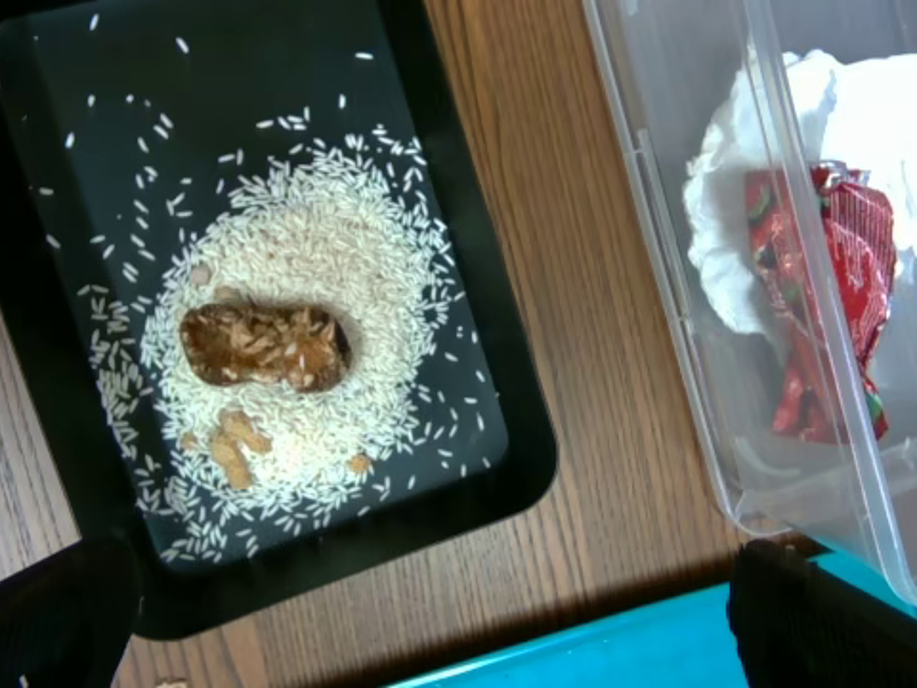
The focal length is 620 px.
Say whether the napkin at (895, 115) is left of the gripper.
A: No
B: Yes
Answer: A
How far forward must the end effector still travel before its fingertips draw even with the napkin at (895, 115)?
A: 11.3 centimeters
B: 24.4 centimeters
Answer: B
